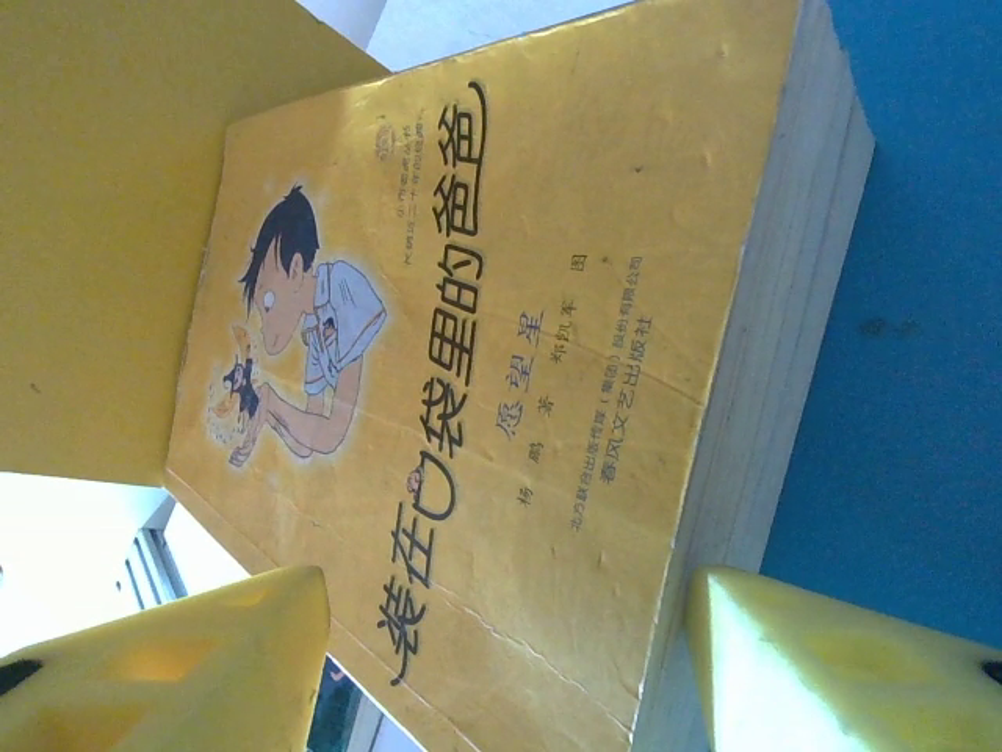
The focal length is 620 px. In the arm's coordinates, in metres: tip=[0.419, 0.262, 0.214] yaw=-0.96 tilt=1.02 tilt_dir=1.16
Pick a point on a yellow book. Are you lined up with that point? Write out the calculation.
Yellow book: at (501, 314)
Going straight down, the gripper lands at: (557, 596)
Gap right in the image ≈ -0.008 m
Gap up in the image ≈ 0.052 m
Image right, in the arm's axes = (cos(yaw), sin(yaw)) = (cos(-0.96), sin(-0.96)) = (0.574, -0.819)
Image up, in the arm's axes = (-sin(yaw), cos(yaw)) = (0.819, 0.574)
Move = gap right × image right + gap up × image up = -0.008 × (0.574, -0.819) + 0.052 × (0.819, 0.574) = (0.038, 0.036) m
Goal = tip + move = (0.419, 0.262) + (0.038, 0.036) = (0.457, 0.298) m
Length of the move = √(0.038² + 0.036²) = 0.052 m
Lined up (within 0.02 m)? 0.052 ≥ 0.02, so no
